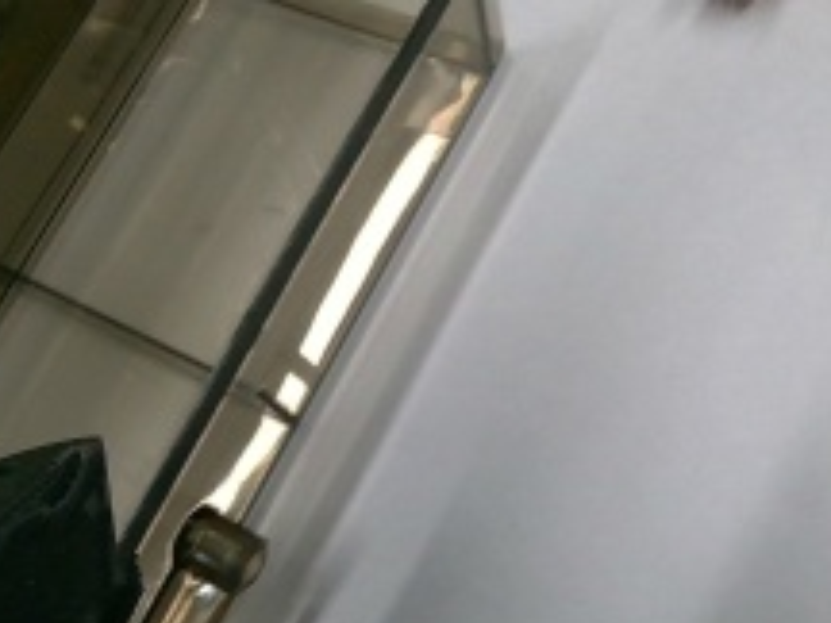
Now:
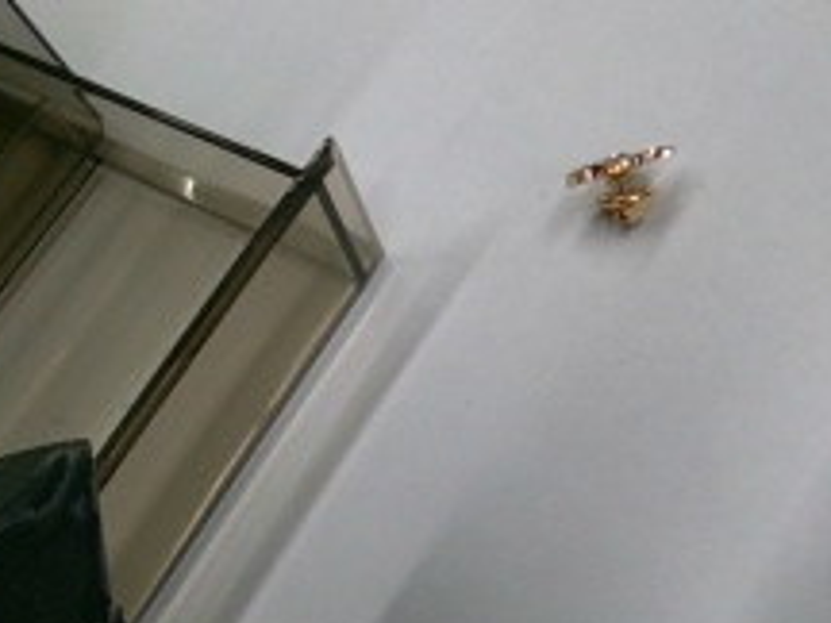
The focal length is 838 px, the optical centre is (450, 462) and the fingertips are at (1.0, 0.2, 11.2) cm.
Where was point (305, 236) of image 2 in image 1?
[440, 41]
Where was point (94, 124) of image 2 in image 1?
out of view
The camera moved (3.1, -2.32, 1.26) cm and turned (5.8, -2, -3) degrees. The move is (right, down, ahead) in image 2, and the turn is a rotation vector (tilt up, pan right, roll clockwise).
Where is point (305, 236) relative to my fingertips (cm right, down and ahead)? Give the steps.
Match in image 1: (440, 41)
Lens distortion: small
With the camera's turn undone = (440, 41) rotated by (-5.8, 2, 3) degrees = (488, 143)
Parallax in x = 488 − 305 = 183 px
Pixels from centre = 488 − 450 = 38 px
Depth = (focal length × move right − pixels from centre × move ahead) / parallax = (838 × 3.1 − 38 × 1.26) / 183 = (2597.8 − 47.88) / 183 = 2549.92 / 183 = 13.9 cm
Right of the camera = (x − centre x) × depth / focal length = (305 − 450) × 13.9 / 838 = -2.4 cm
Down from the camera = (y − centre y) × depth / focal length = (236 − 462) × 13.9 / 838 = -3.7 cm
From the fingertips = (right, down, depth) − fingertips = (-2.4, -3.7, 13.9) − (1.0, 0.2, 11.2) = (-3.4, -3.9, 2.7) cm
Would the fingertips close on that exact spot? no
